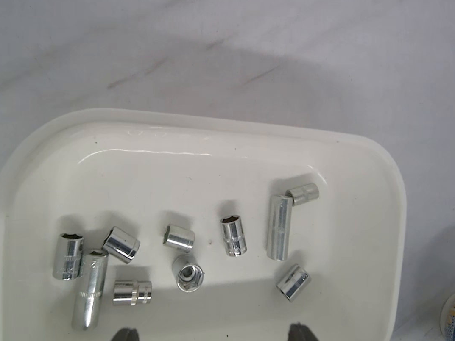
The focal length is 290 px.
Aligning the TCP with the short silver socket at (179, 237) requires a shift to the left.
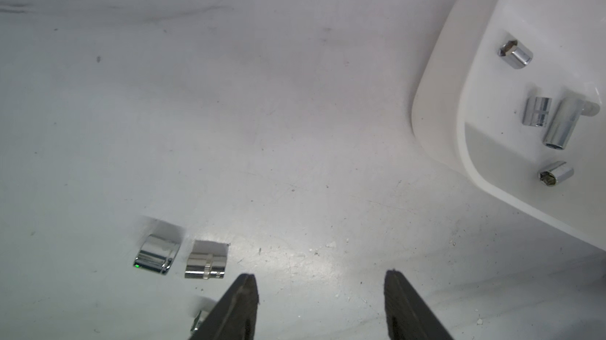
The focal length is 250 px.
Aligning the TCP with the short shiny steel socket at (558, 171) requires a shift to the right.
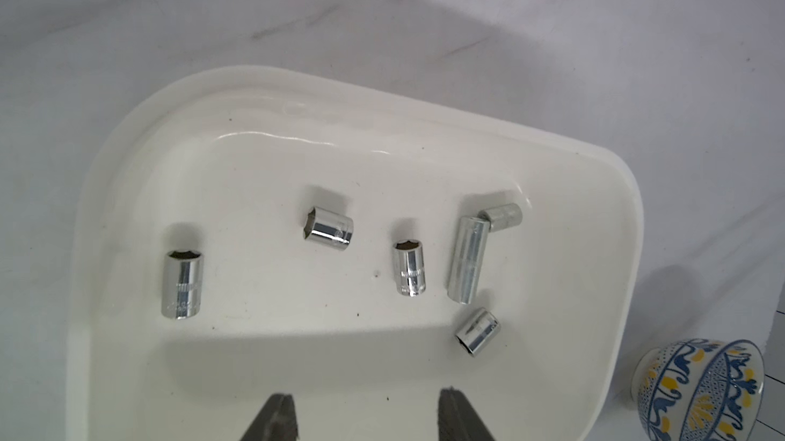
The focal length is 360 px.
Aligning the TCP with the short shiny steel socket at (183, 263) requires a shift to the left.
